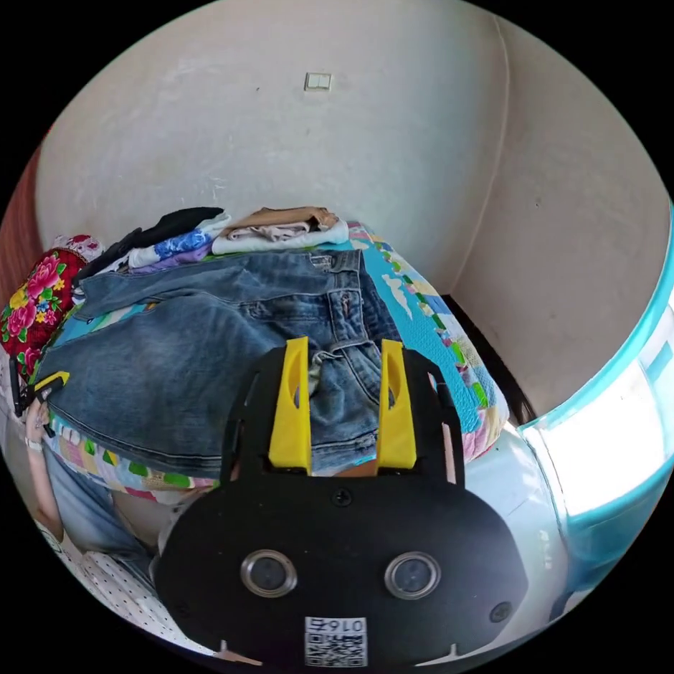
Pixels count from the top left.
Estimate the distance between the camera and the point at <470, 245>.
114.6 cm.
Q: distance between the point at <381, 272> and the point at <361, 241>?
25.8 cm.
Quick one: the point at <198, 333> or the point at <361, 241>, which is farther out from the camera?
The point at <361, 241>.
